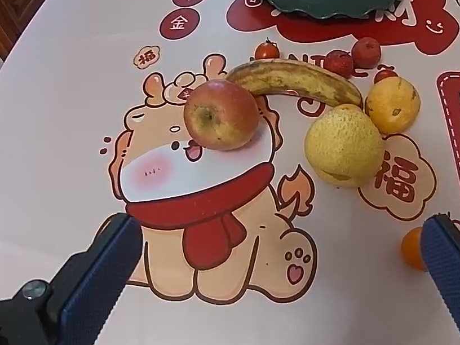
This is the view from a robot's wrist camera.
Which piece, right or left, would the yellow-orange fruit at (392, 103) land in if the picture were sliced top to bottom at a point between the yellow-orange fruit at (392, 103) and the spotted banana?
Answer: right
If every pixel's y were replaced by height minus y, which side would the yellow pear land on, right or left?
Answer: right
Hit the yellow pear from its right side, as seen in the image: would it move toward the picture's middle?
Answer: yes
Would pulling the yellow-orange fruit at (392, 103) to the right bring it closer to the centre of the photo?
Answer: no
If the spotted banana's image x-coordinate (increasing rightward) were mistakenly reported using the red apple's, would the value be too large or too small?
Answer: too small
